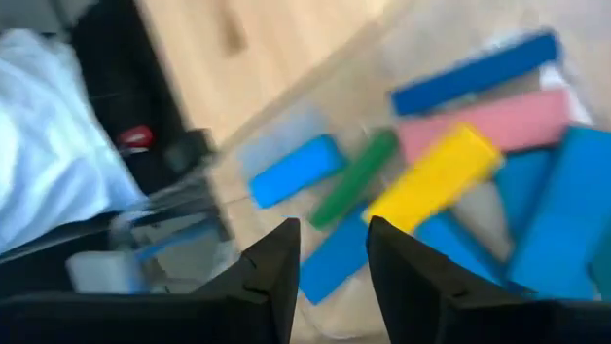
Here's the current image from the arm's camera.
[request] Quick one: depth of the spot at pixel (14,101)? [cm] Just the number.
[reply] 54.3
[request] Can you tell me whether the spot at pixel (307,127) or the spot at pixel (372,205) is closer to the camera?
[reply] spot at pixel (372,205)
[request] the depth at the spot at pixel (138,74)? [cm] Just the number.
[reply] 56.2
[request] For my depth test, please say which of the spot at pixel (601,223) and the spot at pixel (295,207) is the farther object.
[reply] spot at pixel (295,207)
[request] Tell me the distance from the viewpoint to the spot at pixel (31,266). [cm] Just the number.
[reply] 64.6
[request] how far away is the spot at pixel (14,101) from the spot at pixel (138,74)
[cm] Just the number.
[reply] 21.0
